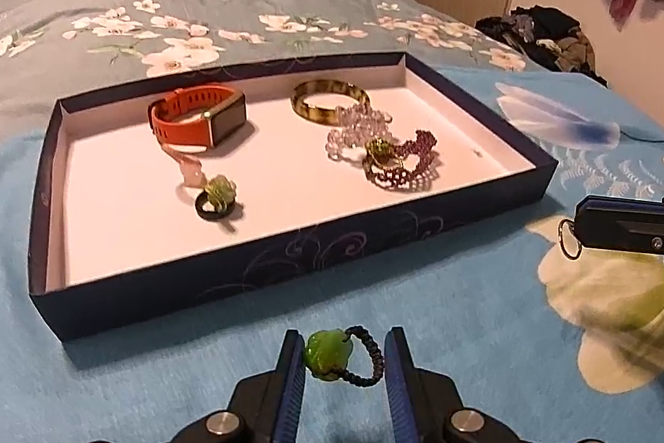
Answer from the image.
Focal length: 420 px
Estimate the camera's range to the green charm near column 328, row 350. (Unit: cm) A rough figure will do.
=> About 12 cm from the camera.
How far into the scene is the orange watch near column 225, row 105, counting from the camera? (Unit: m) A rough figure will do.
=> Roughly 0.26 m.
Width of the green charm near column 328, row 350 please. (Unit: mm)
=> It's about 13 mm across.
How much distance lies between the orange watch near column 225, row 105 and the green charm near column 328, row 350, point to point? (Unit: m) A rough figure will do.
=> approx 0.19 m
